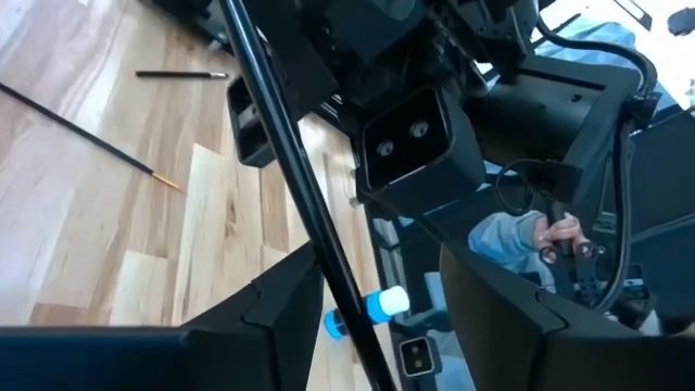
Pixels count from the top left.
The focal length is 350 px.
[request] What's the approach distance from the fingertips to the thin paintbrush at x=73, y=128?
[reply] 194 mm.
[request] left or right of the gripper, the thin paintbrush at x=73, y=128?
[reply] Left.
